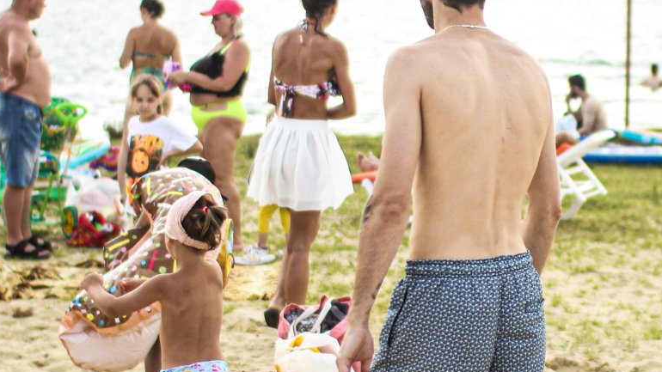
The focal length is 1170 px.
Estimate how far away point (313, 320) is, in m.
5.566
